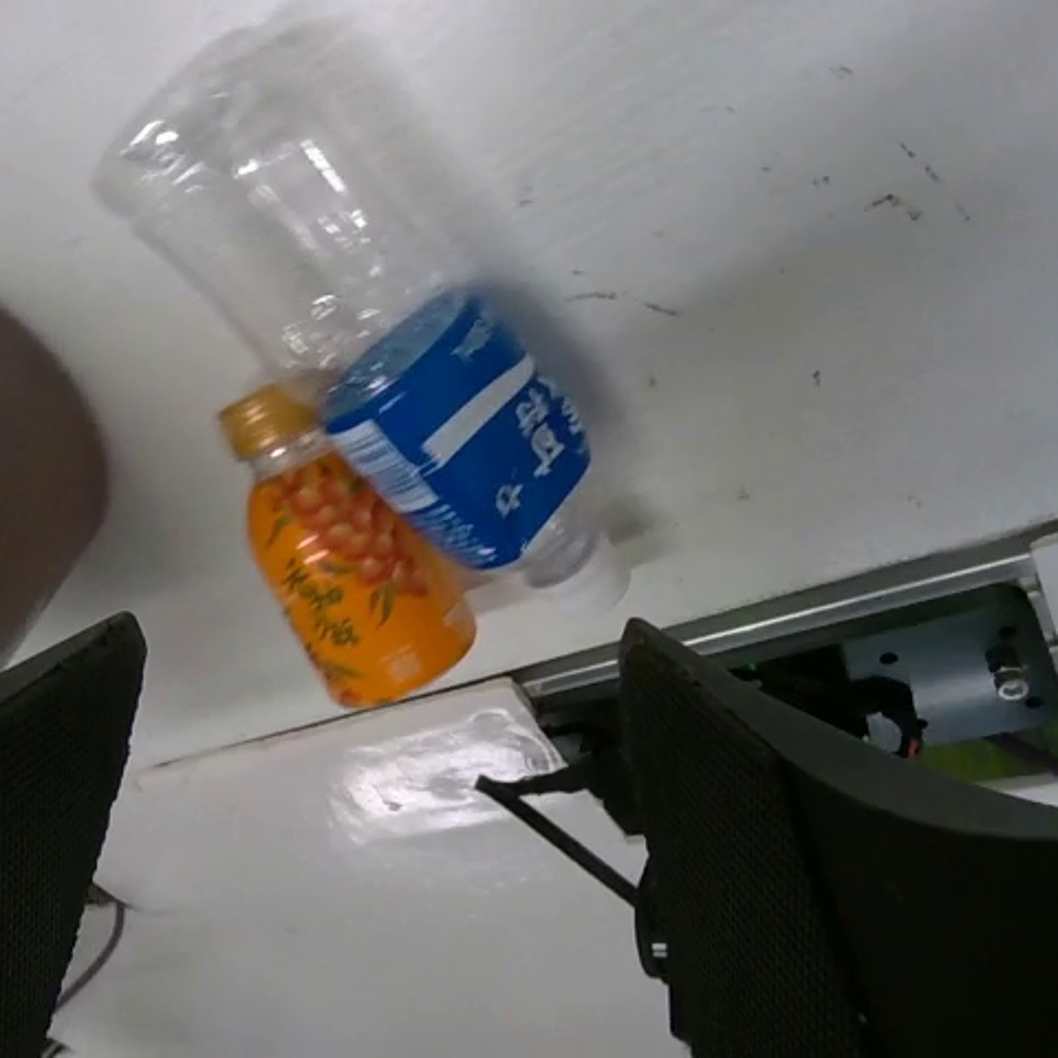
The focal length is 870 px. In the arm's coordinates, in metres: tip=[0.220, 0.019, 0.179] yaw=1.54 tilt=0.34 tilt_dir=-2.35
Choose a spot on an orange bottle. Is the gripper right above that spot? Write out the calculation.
Orange bottle: pixel (378, 611)
Spot straight below the gripper: (530, 284)
Gap right in the image ≈ -0.035 m
Gap up in the image ≈ -0.096 m
Image right, in the arm's axes = (cos(yaw), sin(yaw)) = (cos(1.54), sin(1.54)) = (0.031, 1.000)
Image up, in the arm's axes = (-sin(yaw), cos(yaw)) = (-1.000, 0.031)
Move = gap right · image right + gap up · image up = -0.035 · (0.031, 1.000) + (-0.096) · (-1.000, 0.031) = (0.095, -0.038) m
Target = tip + move = (0.220, 0.019) + (0.095, -0.038) = (0.315, -0.019) m
Length of the move = √(0.095² + (-0.038)²) = 0.102 m
Lined up (within 0.02 m)? 0.102 ≥ 0.02, so no
